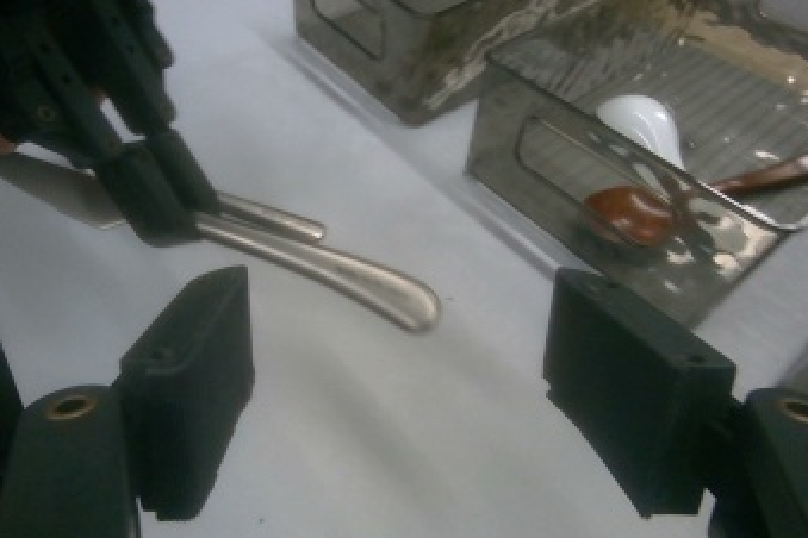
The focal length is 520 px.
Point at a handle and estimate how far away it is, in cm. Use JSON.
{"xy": [375, 284], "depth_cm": 18.8}
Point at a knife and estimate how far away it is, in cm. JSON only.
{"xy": [258, 244], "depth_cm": 20.1}
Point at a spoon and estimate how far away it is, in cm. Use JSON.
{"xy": [628, 205], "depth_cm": 26.2}
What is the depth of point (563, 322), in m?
0.094
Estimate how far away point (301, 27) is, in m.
0.395
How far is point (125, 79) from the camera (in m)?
0.191
